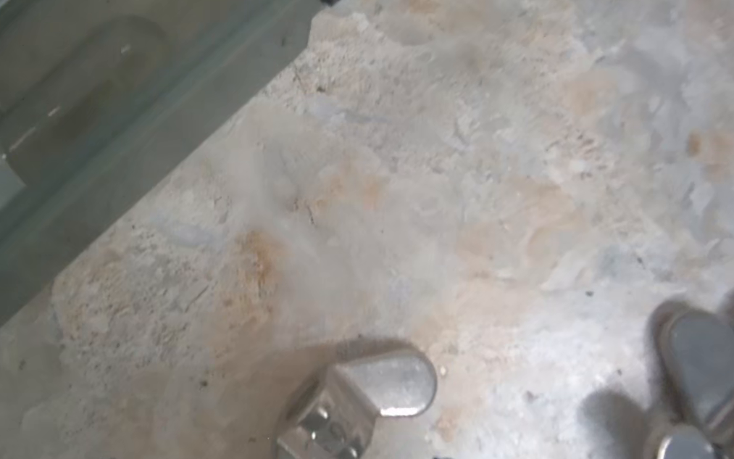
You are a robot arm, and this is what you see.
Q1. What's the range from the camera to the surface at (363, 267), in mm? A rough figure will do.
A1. Close to 132 millimetres.

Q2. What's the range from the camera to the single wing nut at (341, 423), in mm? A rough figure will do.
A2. Close to 115 millimetres.

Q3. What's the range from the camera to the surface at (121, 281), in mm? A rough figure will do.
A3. Close to 122 millimetres.

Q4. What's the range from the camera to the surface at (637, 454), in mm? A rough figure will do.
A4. Close to 141 millimetres.

